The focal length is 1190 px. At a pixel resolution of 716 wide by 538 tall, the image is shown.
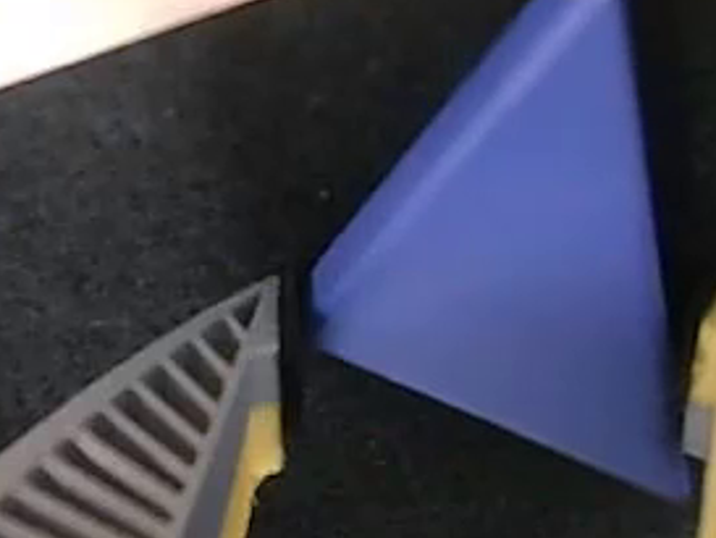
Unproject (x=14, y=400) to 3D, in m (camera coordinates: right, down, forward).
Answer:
(-0.037, 0.014, 0.133)

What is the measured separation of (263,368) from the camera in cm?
11.0

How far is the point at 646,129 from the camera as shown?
0.104m

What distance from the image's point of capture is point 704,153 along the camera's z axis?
0.106m

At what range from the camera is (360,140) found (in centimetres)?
10.7

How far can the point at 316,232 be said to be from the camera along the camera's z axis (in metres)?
0.114

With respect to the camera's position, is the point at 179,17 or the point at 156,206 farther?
the point at 156,206

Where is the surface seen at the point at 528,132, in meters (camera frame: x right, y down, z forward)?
(0.014, -0.011, 0.100)

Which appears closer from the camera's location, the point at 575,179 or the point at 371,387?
the point at 575,179

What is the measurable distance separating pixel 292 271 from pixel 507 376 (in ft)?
0.076

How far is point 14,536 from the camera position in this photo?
92 mm

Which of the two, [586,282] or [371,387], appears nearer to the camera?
[586,282]

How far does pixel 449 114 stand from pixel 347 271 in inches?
0.74

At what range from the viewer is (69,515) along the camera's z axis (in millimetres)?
94

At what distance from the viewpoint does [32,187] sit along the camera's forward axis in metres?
0.113

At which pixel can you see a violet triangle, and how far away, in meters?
[520, 229], 0.105 meters

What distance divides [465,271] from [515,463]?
0.034 m

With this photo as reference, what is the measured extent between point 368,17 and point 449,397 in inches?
1.60
